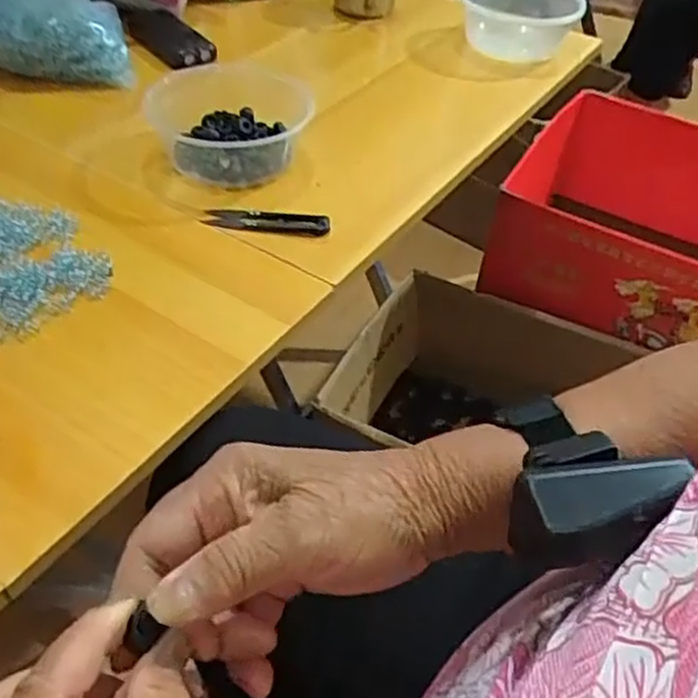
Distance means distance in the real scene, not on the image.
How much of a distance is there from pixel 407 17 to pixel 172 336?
1.931 feet

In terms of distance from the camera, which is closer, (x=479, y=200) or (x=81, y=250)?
(x=81, y=250)

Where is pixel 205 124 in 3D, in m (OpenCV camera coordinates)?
(-0.132, -0.206, 0.678)

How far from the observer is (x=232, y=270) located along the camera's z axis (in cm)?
56.3

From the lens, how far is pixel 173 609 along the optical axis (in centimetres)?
24.9

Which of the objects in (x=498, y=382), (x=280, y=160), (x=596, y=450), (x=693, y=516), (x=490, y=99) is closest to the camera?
(x=693, y=516)

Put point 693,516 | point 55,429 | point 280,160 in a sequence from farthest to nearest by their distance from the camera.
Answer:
1. point 280,160
2. point 55,429
3. point 693,516

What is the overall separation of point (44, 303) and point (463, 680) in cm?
37.3

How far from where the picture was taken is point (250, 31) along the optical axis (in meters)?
0.887

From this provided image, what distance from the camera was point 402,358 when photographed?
3.550 ft

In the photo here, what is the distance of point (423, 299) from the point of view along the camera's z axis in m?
1.025

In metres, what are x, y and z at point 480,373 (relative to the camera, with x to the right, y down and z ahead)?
(0.188, 0.036, 1.056)

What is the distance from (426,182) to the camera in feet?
3.095

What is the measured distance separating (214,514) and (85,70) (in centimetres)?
59.0

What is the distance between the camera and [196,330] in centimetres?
51.3

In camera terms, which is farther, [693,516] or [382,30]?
[382,30]

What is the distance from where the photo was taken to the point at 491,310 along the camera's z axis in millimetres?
1002

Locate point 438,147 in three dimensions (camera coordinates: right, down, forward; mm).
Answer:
(109, -246, 901)

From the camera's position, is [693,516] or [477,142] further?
[477,142]

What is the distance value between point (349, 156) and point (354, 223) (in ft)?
1.121

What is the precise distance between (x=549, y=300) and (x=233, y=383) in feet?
1.994

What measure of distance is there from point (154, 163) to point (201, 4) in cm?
32.1

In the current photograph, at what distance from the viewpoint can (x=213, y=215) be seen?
0.601 metres
